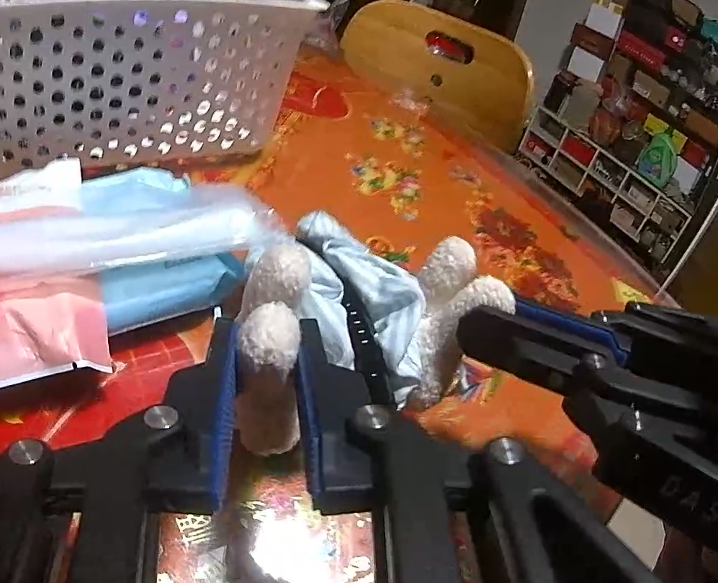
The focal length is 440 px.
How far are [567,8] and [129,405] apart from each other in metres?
3.342

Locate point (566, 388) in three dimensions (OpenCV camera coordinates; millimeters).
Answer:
(64, 31, 122)

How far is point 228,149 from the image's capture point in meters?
0.287

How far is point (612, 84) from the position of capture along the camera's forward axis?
2148 mm

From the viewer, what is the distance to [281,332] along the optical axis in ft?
0.353

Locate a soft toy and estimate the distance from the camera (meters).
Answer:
(348, 286), 0.164 meters

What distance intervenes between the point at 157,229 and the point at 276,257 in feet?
0.225

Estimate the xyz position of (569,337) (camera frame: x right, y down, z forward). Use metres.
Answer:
(0.069, 0.017, 0.134)

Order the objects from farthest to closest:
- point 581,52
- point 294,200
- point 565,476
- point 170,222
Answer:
point 581,52 > point 294,200 > point 565,476 > point 170,222

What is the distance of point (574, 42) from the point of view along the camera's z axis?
87.91 inches

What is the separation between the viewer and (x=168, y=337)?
187mm

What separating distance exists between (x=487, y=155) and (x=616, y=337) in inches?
14.30

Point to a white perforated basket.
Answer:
(81, 78)

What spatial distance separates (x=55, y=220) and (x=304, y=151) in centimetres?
23.5

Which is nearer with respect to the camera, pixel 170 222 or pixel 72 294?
pixel 72 294

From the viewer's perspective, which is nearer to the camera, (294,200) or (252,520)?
(252,520)

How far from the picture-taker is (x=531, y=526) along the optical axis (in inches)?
2.40

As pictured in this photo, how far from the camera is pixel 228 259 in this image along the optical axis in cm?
18.7

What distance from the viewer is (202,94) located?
237 millimetres
